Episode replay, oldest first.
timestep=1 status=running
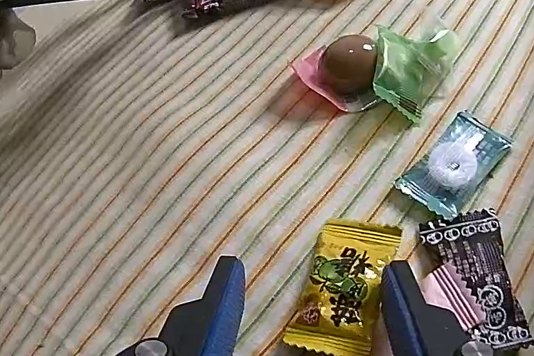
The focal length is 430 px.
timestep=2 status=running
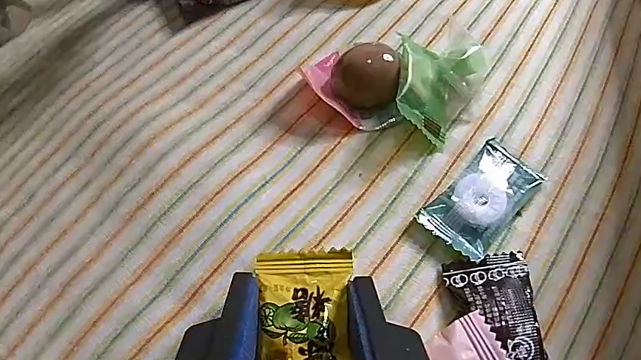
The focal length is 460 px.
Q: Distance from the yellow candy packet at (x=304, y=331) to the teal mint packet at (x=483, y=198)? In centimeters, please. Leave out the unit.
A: 7.1
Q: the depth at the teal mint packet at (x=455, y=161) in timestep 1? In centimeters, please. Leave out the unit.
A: 14.7
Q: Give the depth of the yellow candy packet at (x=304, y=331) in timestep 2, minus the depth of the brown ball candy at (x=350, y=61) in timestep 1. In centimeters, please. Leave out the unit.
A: -5.7
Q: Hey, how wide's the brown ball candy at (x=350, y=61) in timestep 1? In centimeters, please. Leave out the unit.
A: 2.4
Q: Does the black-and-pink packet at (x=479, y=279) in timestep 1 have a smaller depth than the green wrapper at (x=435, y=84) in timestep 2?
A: yes
